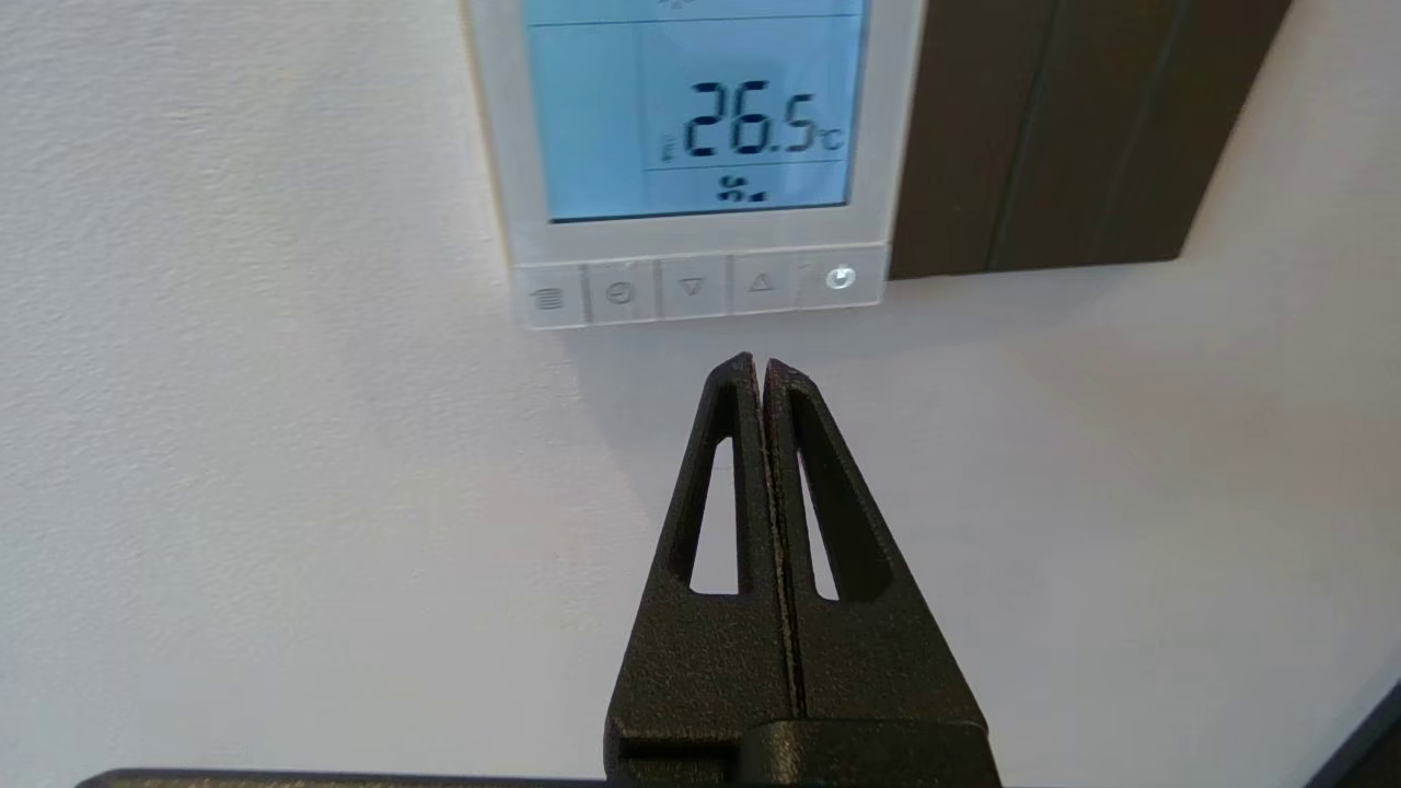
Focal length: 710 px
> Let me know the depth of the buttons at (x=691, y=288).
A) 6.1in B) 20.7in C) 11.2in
A)
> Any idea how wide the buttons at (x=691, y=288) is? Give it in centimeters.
1.4cm.
